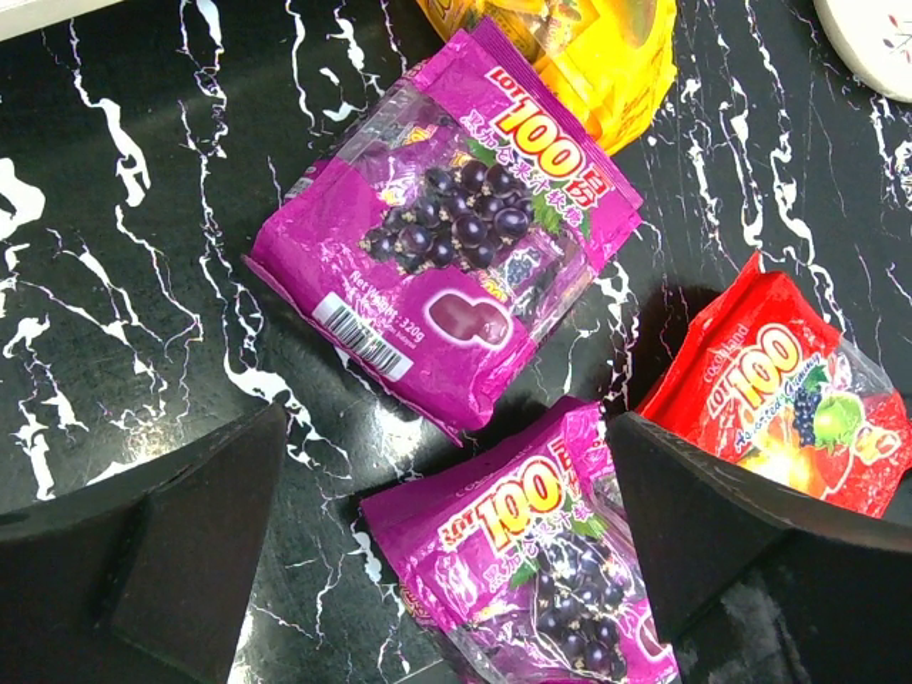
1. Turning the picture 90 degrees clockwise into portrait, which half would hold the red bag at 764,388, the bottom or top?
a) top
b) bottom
b
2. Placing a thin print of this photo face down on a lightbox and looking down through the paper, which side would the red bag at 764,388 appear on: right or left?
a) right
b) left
b
